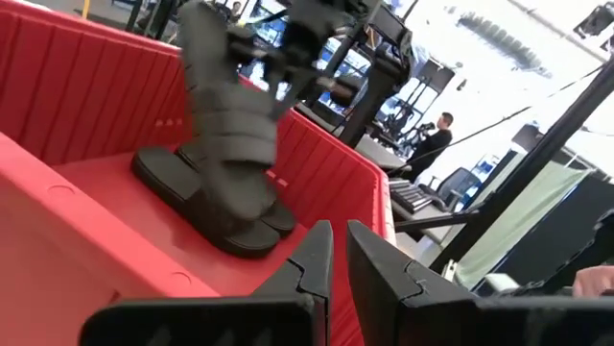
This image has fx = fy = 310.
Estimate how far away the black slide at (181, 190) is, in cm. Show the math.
Physical span ≈ 27.2 cm
Edge pixels: (134, 154), (266, 254)
Apparent span = √((266 − 134)² + (254 − 154)²) = 166 px
Distance from the camera = focal length × physical span ÷ apparent span = 310 × 27.2 ÷ 166 = 50.8 cm
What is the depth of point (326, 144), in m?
0.644
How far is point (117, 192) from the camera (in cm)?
45.5
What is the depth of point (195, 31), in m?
0.368
